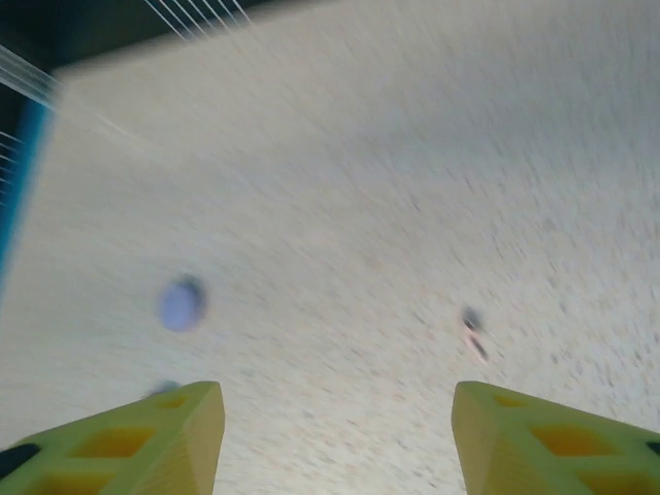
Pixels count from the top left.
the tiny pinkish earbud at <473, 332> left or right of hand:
right
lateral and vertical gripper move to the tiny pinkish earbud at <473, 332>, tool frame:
10.4 centimeters to the right, 11.5 centimeters down
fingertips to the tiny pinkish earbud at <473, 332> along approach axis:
17.5 centimeters
